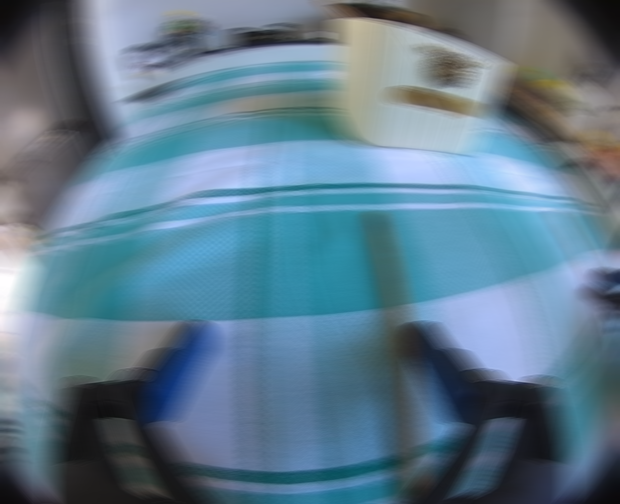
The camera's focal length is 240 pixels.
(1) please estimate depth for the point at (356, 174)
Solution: 180mm, roughly.
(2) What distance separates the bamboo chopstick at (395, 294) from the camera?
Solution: That's 120mm.
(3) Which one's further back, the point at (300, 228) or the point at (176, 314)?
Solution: Probably the point at (300, 228).
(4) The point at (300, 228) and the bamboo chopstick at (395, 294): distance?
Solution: My estimate is 70mm.
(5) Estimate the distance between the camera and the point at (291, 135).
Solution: Maybe 218mm.
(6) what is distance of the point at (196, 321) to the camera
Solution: Roughly 105mm from the viewpoint.
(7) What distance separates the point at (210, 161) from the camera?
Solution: 196mm, roughly.
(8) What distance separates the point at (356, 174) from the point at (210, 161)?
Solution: That's roughly 132mm.
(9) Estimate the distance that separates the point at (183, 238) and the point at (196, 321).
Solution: It comes to 65mm.
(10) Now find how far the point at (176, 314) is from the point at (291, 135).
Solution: 193mm or so.
